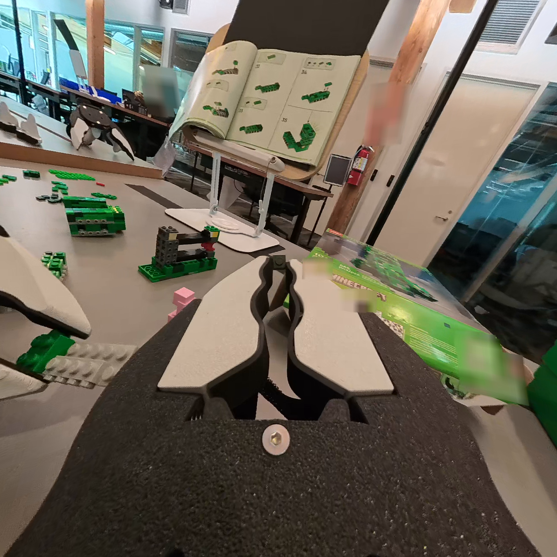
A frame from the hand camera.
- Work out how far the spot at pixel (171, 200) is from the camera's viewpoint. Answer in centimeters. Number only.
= 59.5
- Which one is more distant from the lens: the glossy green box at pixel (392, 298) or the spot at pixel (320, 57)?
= spot at pixel (320, 57)
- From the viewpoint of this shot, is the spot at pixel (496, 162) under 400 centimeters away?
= Yes
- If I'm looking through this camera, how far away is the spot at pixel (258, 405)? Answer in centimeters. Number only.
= 17.9
